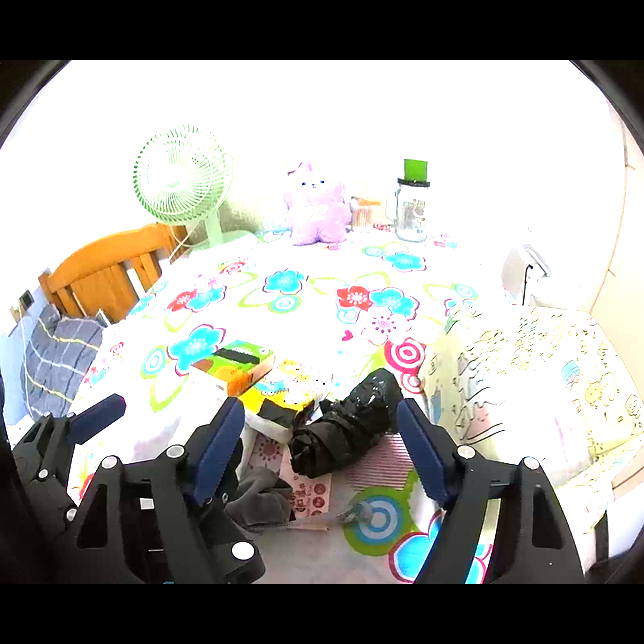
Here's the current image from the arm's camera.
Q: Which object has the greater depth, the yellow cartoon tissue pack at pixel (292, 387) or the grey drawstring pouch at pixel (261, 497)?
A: yellow cartoon tissue pack
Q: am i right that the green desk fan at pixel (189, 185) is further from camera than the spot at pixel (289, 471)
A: Yes.
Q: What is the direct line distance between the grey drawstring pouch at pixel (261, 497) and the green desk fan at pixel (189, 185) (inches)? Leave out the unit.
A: 18.2
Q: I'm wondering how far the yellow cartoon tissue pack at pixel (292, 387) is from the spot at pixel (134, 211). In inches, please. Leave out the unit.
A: 29.7
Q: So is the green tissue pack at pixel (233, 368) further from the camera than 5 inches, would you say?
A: Yes.
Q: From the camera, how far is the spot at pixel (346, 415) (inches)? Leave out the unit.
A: 7.0
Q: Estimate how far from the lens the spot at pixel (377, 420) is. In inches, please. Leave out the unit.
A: 7.0
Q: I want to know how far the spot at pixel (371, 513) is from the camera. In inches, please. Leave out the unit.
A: 5.8
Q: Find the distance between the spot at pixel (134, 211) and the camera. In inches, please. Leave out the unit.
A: 20.6
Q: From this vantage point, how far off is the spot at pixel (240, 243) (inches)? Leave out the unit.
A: 20.1
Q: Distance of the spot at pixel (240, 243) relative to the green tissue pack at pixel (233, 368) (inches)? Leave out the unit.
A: 15.5
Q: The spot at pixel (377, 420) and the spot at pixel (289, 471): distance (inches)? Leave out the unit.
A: 3.1
